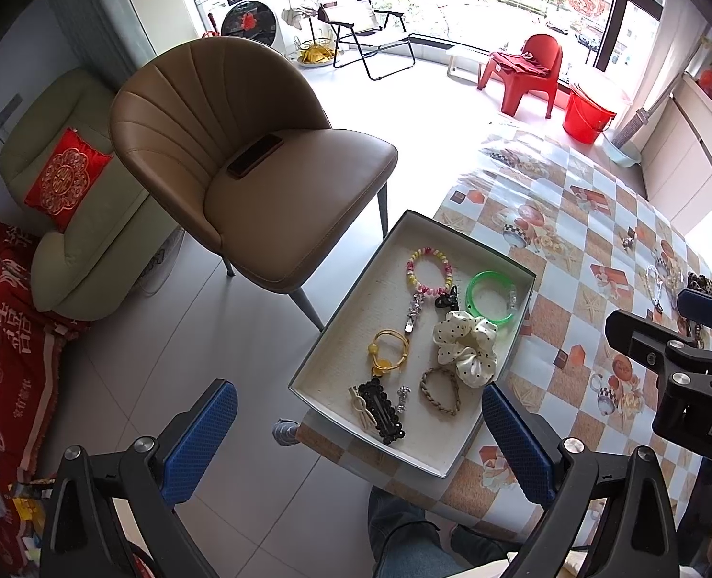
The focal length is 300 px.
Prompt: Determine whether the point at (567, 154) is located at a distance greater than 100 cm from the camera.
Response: No.

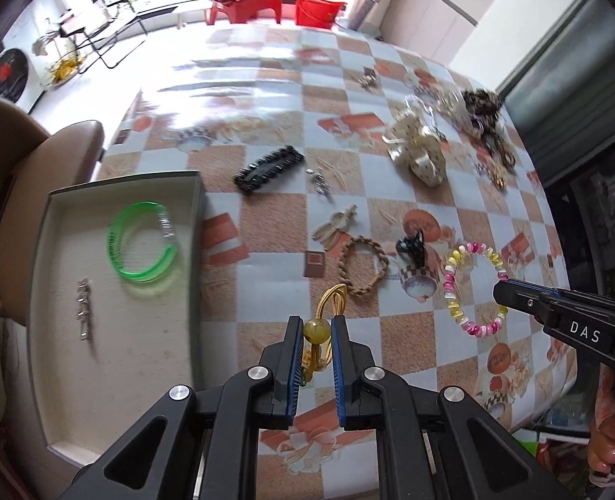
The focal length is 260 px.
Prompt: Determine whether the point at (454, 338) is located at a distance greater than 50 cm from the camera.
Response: No.

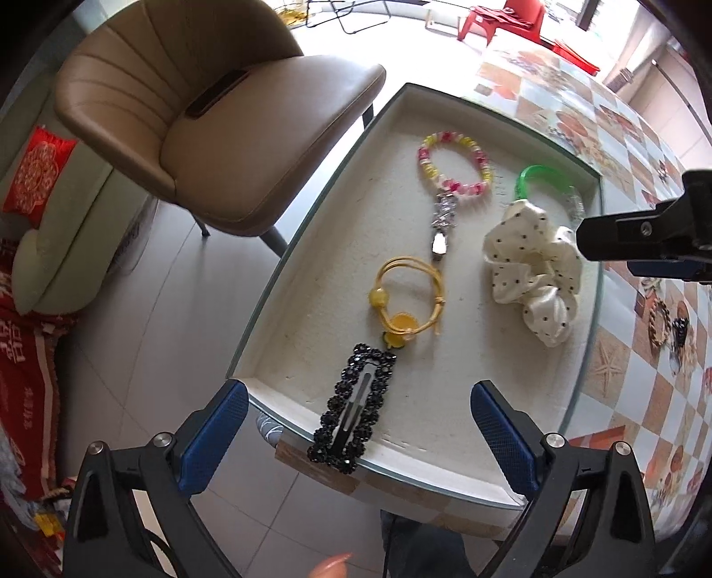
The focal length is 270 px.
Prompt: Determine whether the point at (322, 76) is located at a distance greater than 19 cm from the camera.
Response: Yes.

